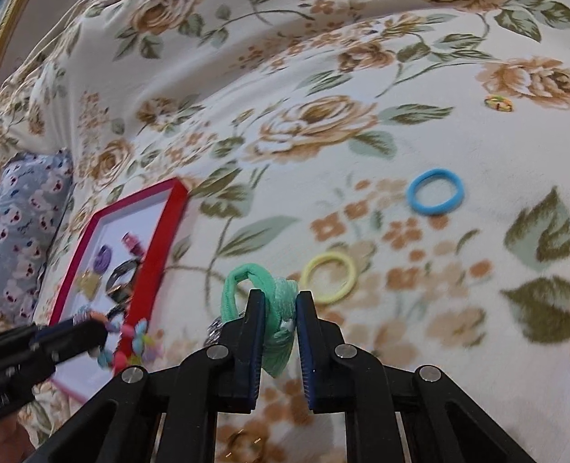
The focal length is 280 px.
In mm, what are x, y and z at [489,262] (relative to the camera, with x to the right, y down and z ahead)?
(121, 19, 131)

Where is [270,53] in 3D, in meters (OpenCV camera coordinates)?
(-0.025, -0.331, 0.444)

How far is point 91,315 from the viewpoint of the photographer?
0.14m

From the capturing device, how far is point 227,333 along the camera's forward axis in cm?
9.2

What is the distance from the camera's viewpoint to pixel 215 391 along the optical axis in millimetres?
66

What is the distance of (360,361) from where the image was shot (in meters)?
0.08

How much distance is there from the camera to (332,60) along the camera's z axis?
35.8 centimetres

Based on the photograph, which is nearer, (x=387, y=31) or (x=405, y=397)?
(x=405, y=397)

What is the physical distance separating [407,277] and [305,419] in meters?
0.10

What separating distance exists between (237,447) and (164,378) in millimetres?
104

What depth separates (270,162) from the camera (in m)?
0.30

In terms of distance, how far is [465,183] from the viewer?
16.7cm

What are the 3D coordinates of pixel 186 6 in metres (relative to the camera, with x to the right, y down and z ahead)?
(-0.192, -0.445, 0.392)

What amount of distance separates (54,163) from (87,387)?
75.4 centimetres

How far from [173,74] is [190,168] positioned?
0.26 meters

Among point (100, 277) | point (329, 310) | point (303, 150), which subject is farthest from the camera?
point (100, 277)

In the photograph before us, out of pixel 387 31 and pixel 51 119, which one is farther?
pixel 51 119

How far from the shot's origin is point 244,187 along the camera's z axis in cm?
29.6

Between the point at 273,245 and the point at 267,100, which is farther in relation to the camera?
the point at 267,100

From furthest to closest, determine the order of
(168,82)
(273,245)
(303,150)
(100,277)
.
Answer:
(168,82) → (100,277) → (303,150) → (273,245)

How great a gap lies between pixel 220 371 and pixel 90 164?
771 millimetres

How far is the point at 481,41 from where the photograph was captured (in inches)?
9.69

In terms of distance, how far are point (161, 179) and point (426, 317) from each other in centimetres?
44.2
